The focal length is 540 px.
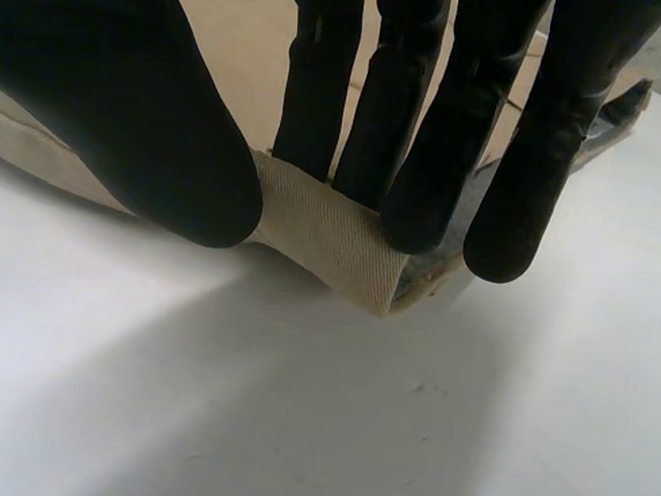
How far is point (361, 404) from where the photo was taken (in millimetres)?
136

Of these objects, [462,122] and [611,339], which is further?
[611,339]

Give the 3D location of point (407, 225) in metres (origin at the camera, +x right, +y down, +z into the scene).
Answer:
(0.017, -0.005, 0.119)

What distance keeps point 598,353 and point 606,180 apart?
16.0 cm

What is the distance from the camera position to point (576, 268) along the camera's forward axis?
22.2 cm

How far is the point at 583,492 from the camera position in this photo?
137 millimetres

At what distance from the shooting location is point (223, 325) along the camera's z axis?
142mm

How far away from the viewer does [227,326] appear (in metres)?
0.142

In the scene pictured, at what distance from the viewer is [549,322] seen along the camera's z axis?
18.8cm

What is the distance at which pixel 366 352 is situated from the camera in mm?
151

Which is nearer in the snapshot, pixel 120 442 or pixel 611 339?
pixel 120 442

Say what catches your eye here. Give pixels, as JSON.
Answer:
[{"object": "shorts", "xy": [327, 235]}]

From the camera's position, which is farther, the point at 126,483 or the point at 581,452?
the point at 581,452

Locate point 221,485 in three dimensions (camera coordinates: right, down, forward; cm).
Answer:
(-2.3, 5.0, 11.0)

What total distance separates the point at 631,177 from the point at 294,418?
0.292 metres

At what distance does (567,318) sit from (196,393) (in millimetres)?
137

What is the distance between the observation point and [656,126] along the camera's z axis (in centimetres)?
43.3

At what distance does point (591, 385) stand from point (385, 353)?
7.2 centimetres
